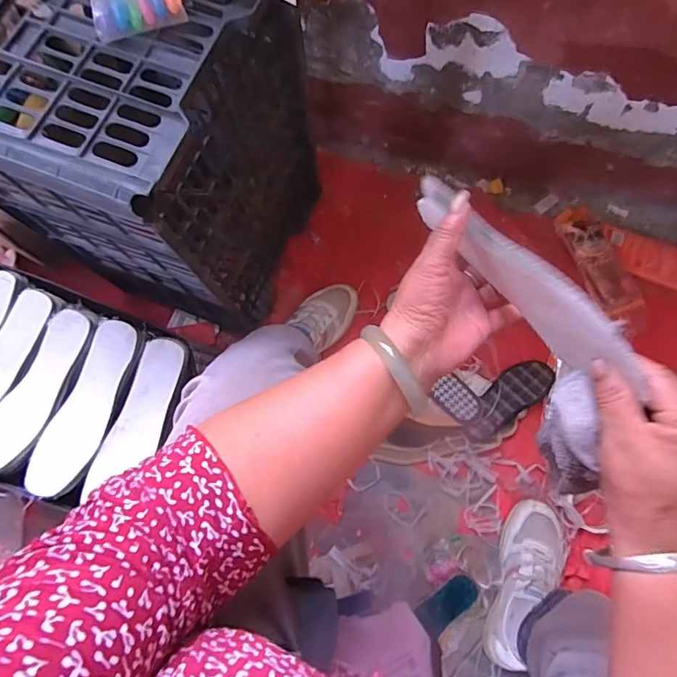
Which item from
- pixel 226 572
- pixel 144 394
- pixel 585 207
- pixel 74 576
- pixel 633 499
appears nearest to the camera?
pixel 74 576

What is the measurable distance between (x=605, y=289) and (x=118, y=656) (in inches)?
35.72

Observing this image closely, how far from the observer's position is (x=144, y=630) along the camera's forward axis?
0.767ft

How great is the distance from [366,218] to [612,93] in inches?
18.81

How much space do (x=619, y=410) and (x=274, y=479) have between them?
220 millimetres

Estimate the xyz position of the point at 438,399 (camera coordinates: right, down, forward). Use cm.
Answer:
(17.7, 10.4, 78.6)

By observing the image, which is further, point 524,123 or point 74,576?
point 524,123

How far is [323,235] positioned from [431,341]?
0.642 metres

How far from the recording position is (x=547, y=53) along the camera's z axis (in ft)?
2.040

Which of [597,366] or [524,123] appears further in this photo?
[524,123]

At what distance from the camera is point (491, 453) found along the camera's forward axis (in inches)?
29.99

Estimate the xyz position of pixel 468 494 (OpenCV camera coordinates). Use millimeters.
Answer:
(223, 264, 766)

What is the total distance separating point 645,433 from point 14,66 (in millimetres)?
608

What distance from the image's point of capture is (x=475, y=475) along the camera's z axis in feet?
2.518

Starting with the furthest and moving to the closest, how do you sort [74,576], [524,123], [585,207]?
[585,207] → [524,123] → [74,576]

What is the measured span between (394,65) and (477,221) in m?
0.517

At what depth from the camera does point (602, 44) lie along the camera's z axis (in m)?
0.588

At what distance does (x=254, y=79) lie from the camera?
52.4cm

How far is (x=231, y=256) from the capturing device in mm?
661

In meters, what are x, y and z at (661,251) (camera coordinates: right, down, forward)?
(0.644, -0.175, 0.862)

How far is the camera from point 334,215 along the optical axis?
3.040 ft

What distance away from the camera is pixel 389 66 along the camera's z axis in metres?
0.716

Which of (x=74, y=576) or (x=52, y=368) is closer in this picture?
(x=74, y=576)
